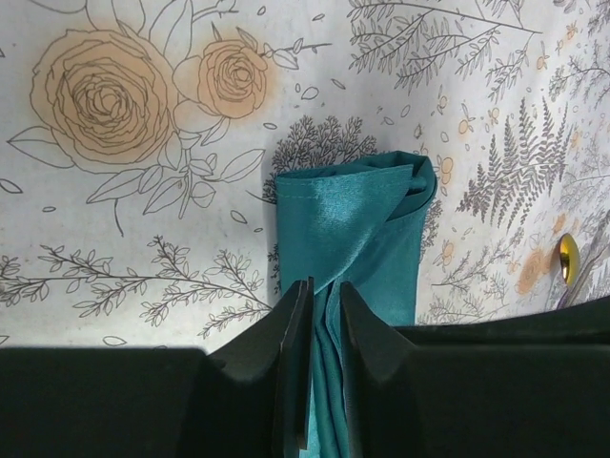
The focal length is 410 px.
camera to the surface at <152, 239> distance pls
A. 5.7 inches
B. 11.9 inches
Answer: A
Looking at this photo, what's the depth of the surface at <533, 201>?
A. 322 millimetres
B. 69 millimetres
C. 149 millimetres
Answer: A
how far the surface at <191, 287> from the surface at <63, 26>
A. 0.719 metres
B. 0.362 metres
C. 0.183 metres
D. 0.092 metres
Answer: D
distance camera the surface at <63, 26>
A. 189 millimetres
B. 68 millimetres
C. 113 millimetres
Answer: C
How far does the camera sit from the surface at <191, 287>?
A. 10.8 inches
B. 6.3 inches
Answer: B
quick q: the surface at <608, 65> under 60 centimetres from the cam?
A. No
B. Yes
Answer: B
